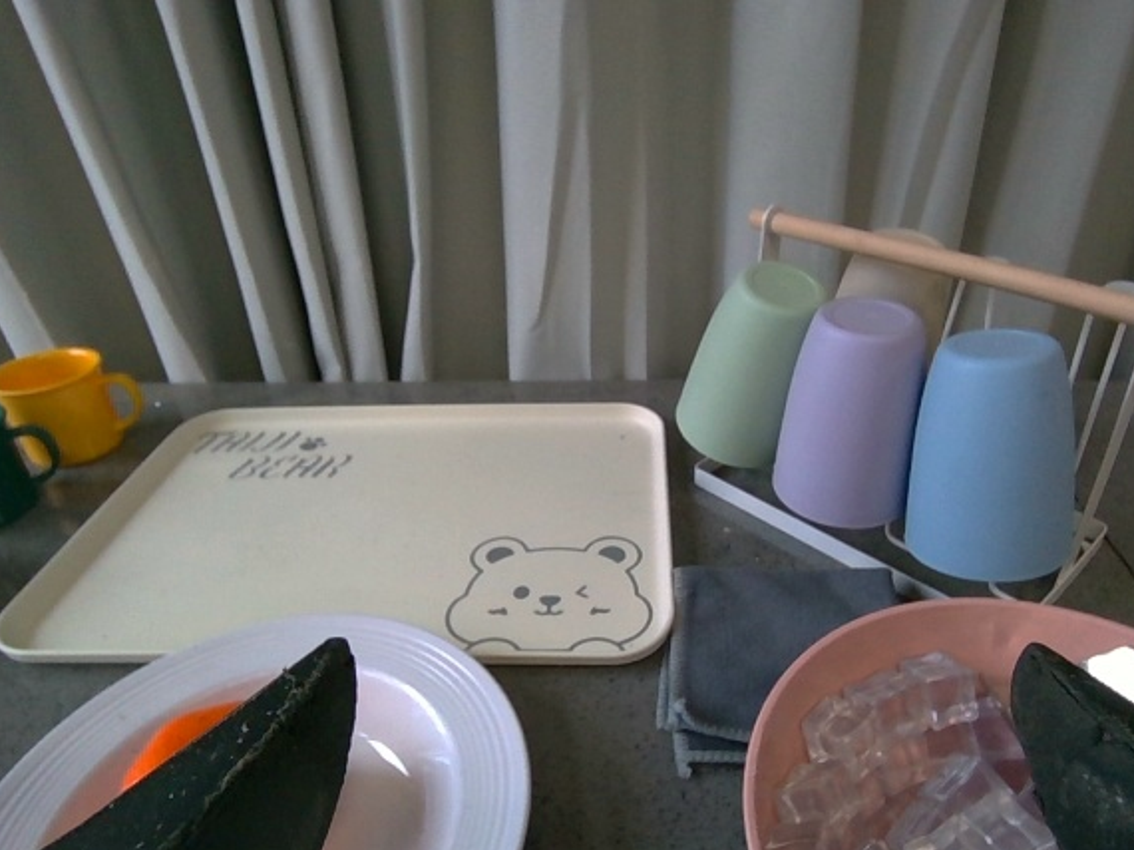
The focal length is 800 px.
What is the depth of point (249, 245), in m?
0.631
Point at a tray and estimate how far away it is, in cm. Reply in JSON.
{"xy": [502, 528], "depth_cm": 51.7}
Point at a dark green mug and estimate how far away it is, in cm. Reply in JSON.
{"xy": [10, 486], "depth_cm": 53.6}
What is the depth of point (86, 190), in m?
0.637
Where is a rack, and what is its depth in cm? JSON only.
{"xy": [1103, 303], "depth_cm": 37.1}
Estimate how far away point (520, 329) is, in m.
0.666
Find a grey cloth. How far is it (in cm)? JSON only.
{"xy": [745, 626], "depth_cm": 42.0}
